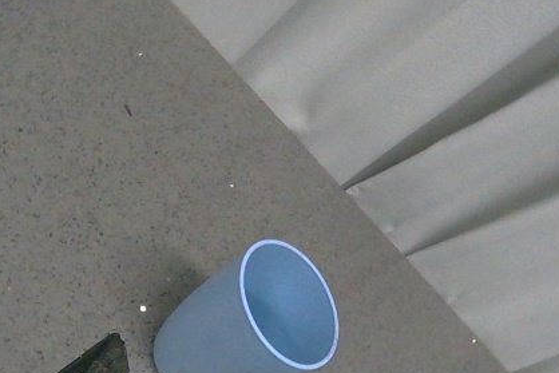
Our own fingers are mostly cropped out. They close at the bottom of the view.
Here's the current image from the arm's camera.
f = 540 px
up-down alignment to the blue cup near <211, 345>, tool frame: Down 12.0 cm.
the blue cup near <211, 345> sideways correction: Left 5.6 cm.
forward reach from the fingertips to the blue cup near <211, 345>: 15.1 cm.
